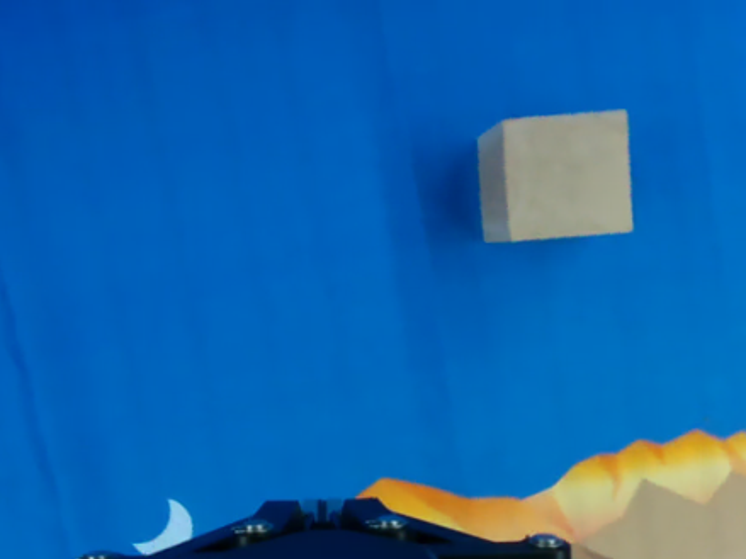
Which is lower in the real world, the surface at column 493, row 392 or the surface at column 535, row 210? the surface at column 493, row 392
